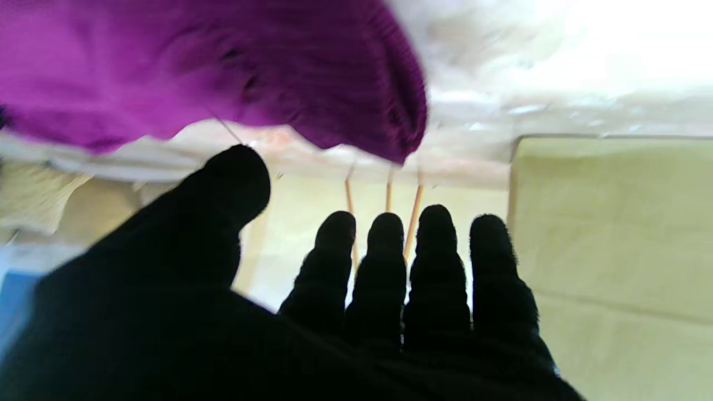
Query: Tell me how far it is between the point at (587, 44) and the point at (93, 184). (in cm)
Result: About 108 centimetres
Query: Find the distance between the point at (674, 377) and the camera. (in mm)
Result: About 166 millimetres
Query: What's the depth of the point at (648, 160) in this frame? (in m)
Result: About 0.18 metres
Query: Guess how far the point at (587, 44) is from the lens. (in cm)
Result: About 10 centimetres
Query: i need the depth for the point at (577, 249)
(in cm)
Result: About 19 centimetres
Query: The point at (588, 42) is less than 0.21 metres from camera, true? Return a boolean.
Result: True
